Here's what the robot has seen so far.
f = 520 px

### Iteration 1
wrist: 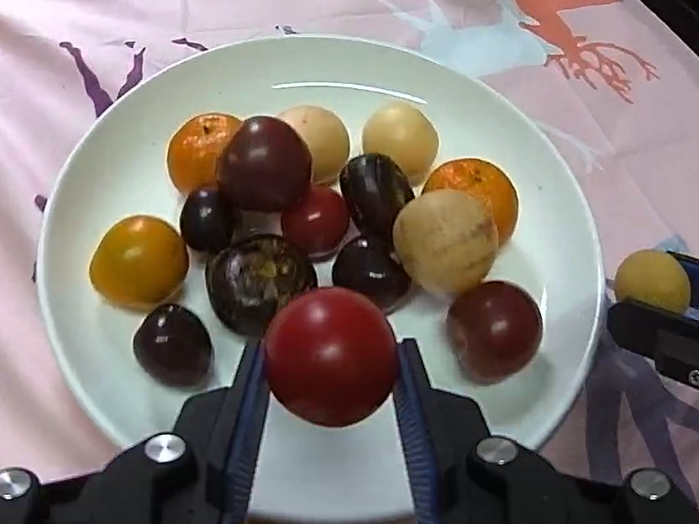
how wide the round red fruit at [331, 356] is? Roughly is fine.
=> 3 cm

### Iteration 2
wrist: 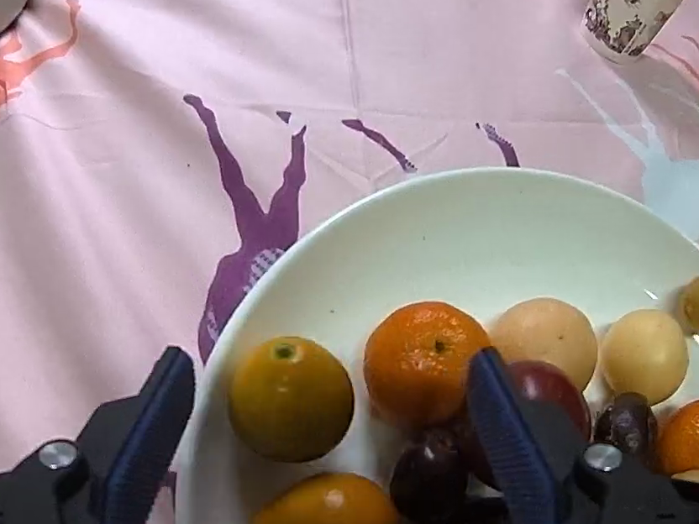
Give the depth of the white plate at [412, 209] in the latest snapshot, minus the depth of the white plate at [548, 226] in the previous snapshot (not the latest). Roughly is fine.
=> -4 cm
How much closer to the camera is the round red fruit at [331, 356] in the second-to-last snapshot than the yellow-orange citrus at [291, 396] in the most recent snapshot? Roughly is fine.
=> 4 cm
